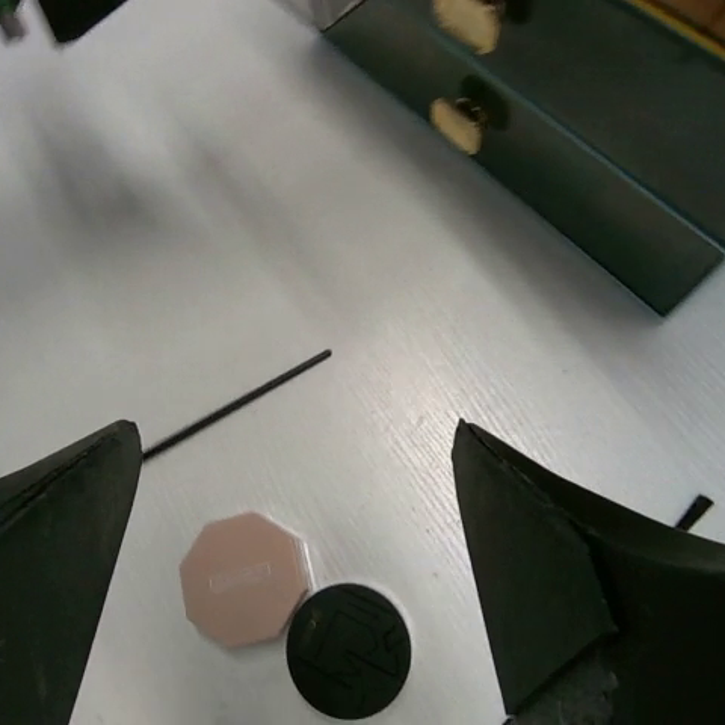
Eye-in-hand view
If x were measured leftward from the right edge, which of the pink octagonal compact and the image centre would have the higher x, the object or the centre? The object.
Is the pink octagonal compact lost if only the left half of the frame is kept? No.
